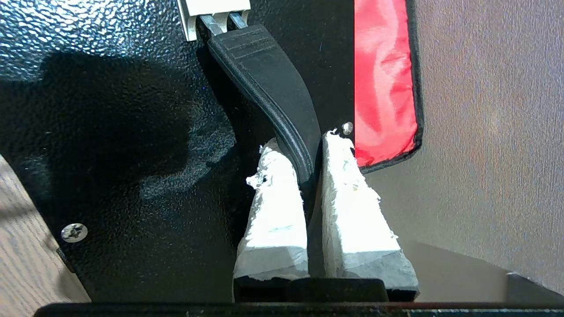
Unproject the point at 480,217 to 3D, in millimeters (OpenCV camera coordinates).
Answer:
(229, 67, 329)

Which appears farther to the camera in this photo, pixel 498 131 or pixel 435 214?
pixel 435 214

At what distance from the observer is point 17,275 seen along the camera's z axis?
14.03 inches

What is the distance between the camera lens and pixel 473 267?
36.0 centimetres

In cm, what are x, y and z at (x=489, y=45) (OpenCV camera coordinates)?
(19.3, -10.7, 26.5)

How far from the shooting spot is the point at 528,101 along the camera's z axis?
256 millimetres

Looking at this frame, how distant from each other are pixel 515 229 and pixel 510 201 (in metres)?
0.033

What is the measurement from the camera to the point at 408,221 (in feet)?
1.382

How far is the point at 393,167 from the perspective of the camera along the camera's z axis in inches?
16.10

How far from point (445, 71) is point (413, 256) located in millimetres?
280

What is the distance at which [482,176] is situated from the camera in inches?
12.31

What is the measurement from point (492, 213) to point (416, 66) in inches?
7.34

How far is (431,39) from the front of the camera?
0.306m

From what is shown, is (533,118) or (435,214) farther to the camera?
(435,214)

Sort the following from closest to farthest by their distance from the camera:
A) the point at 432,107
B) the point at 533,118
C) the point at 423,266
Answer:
the point at 533,118 → the point at 432,107 → the point at 423,266

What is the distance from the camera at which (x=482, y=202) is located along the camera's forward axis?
32.2 centimetres

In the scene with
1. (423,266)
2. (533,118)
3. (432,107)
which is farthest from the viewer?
(423,266)

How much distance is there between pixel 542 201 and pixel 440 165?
0.101 metres

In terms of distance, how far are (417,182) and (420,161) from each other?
1.30 inches

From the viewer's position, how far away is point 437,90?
1.048 feet

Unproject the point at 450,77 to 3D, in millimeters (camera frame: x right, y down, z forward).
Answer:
(178, -88, 304)
